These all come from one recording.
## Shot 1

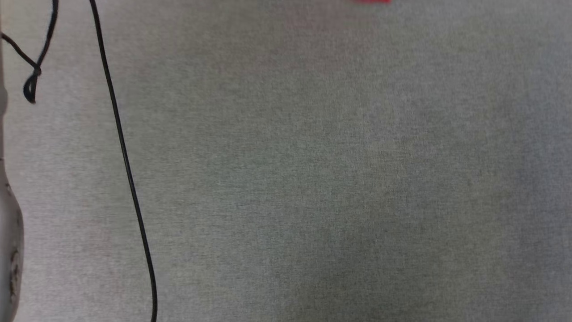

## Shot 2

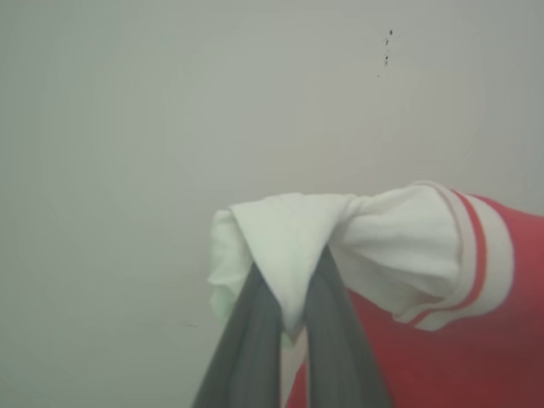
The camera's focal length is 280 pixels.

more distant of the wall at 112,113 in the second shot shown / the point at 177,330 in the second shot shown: point at 177,330 in the second shot shown
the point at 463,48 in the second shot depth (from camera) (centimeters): 29
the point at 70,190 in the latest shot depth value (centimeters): 33
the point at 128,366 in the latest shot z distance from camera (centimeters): 40
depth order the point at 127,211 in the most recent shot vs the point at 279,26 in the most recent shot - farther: point at 127,211 in the most recent shot
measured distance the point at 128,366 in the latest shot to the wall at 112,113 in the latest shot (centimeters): 33
